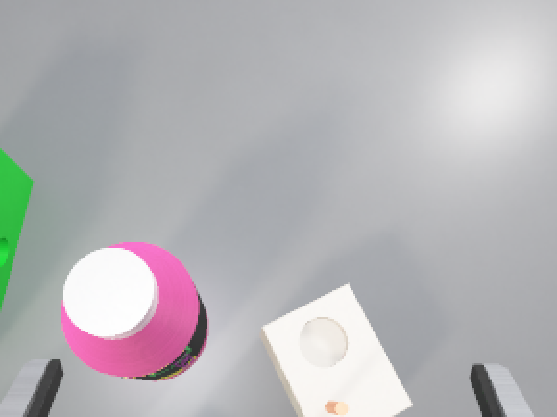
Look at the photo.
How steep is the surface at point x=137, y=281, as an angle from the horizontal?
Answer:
About 0°.
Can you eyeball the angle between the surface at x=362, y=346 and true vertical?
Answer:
About 90°.
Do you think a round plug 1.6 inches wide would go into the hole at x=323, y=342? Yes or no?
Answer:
No.
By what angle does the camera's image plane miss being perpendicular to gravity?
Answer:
About 18°.
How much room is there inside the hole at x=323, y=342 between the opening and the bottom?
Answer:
About 0.3 inches.
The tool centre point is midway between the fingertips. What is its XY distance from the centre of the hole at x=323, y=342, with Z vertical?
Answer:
About 1.4 inches.
